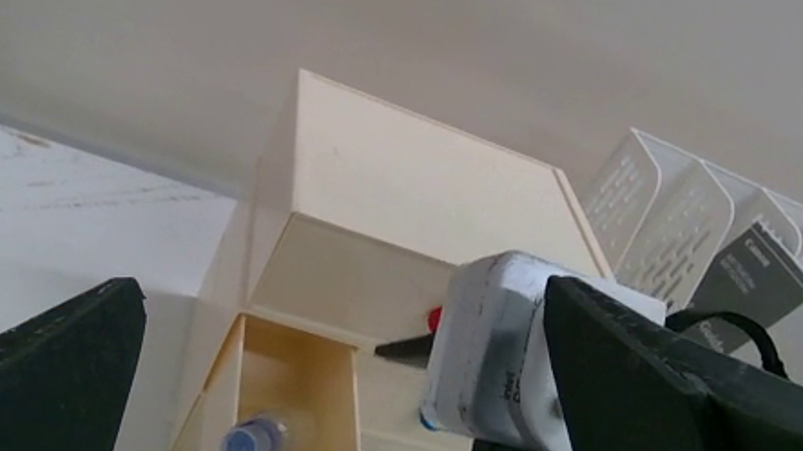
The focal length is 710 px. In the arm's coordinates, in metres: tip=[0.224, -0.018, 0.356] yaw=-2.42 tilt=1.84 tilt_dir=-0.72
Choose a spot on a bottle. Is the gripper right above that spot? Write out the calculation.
Bottle: at (270, 439)
Where the gripper would land: below the picture
Gap right in the picture ≈ 0.043 m
Gap up in the picture ≈ 0.110 m
Picture right, in the arm's axes = (cos(yaw), sin(yaw)) = (cos(-2.42), sin(-2.42)) = (-0.751, -0.661)
Picture up, in the arm's axes = (-sin(yaw), cos(yaw)) = (0.661, -0.751)
Move = gap right × picture right + gap up × picture up = 0.043 × (-0.751, -0.661) + 0.110 × (0.661, -0.751) = (0.040, -0.111) m
New position = tip + move = (0.224, -0.018) + (0.040, -0.111) = (0.264, -0.129) m
Length of the move = √(0.040² + (-0.111)²) = 0.118 m
Lined up (within 0.02 m)? 0.118 ≥ 0.02, so no
